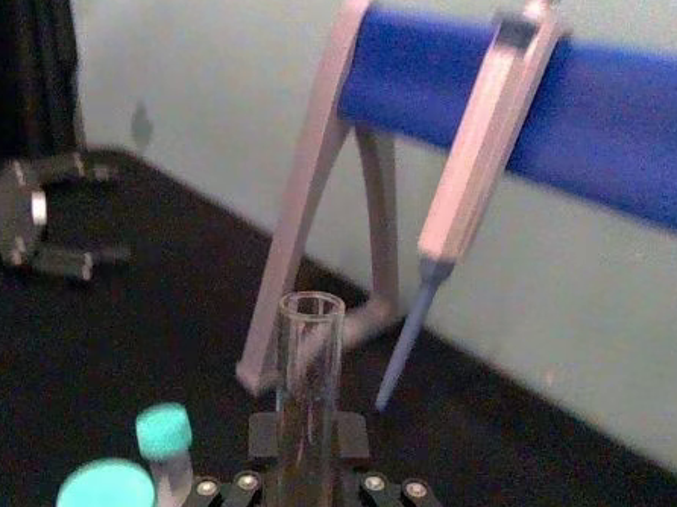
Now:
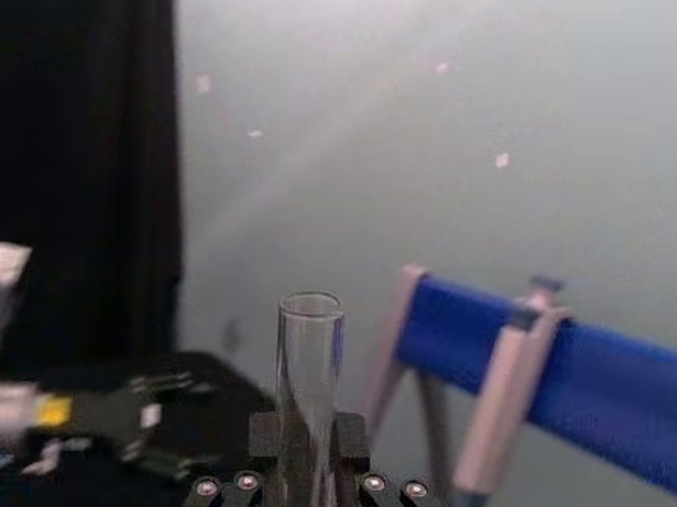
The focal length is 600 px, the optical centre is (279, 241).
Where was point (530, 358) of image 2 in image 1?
[520, 90]
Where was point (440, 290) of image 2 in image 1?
[393, 24]
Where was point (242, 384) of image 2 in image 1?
[157, 178]
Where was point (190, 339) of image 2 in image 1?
[93, 132]
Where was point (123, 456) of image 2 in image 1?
[6, 257]
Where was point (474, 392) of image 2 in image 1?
[440, 143]
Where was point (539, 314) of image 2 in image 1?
[536, 28]
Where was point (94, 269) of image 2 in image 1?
out of view
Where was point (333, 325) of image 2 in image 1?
moved
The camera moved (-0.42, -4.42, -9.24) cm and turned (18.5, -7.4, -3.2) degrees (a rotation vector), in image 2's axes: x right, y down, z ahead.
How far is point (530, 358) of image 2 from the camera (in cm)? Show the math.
Same point in image 1: (520, 90)
Lens distortion: small
Corrected for the turn = (520, 90) rotated by (-18.5, 7.4, 3.2) degrees = (611, 300)
Shift in x = 611 - 530 = 81 px
Pixels from centre = 611 - 279 = 332 px
Depth = (focal length * move right - pixels from centre * move ahead) / shift = (600 * (-0.42) - 332 * (-9.24)) / 81 = (-252 - (-3067.68)) / 81 = 2815.68 / 81 = 34.8 cm
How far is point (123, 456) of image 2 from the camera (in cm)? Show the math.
Same point in image 1: (6, 257)
Lens distortion: small
Corrected for the turn = (6, 257) rotated by (-18.5, 7.4, 3.2) degrees = (77, 440)
Shift in x = 77 - 123 = -46 px
Pixels from centre = 77 - 279 = -202 px
Depth = (focal length * move right - pixels from centre * move ahead) / shift = (600 * (-0.42) - (-202) * (-9.24)) / (-46) = (-252 - 1866.48) / (-46) = -2118.48 / (-46) = 46.1 cm
